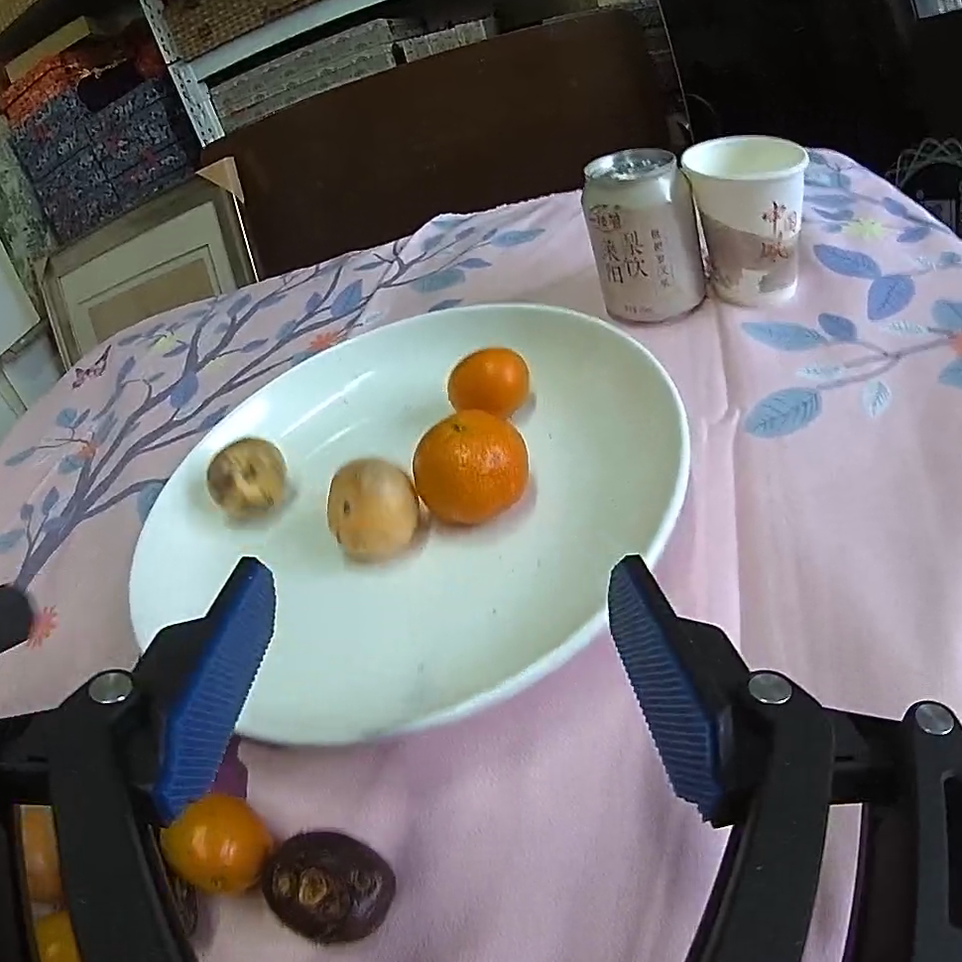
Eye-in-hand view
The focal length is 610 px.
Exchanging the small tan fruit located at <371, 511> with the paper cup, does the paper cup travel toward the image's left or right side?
left
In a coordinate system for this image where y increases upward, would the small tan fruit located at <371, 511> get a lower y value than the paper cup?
yes
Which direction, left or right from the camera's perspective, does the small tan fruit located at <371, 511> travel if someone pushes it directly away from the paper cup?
left
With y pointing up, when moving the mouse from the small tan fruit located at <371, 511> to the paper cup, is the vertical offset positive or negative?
positive
